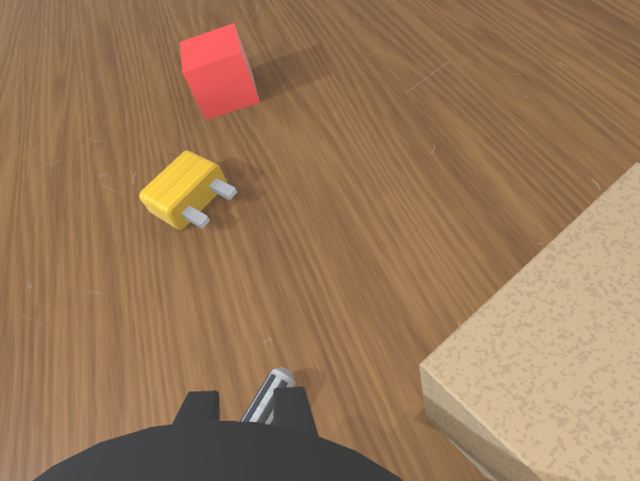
**Question:** Okay, the cube seen at column 218, row 71 versus the box seen at column 580, row 365: which one's closer to the camera? Answer in a sentence.
**Answer:** Measured from the camera, the closer of the cube seen at column 218, row 71 and the box seen at column 580, row 365 is the box.

**Question:** From the camera's point of view, is the spot at pixel column 0, row 320 more than 50 cm away? Write 1 for yes and 0 for no.
**Answer:** 0

**Question:** Would the spot at pixel column 53, row 27 be farther from the viewpoint than the spot at pixel column 445, row 198? Write 1 for yes and 0 for no.
**Answer:** 1

**Question:** Estimate the real-world distance between the spot at pixel column 0, row 320 and the cube seen at column 218, row 71. Answer in a sentence.
**Answer:** Measured in 3D, the distance from the spot at pixel column 0, row 320 to the cube seen at column 218, row 71 is 18.8 cm.

**Question:** Report the depth value at the plug seen at column 185, row 190. Answer in a sentence.
**Answer:** The plug seen at column 185, row 190 sits 26.3 cm from the camera.

**Question:** When you look at this picture and think about how far things are from the camera, which would you say is nearer, the spot at pixel column 182, row 365 or the spot at pixel column 524, row 139? Answer in a sentence.
**Answer:** Between the spot at pixel column 182, row 365 and the spot at pixel column 524, row 139, the one closer to the camera is the spot at pixel column 182, row 365.

**Question:** In this image, is the spot at pixel column 183, row 157 over 54 cm away from the camera? Write 1 for yes and 0 for no.
**Answer:** 0

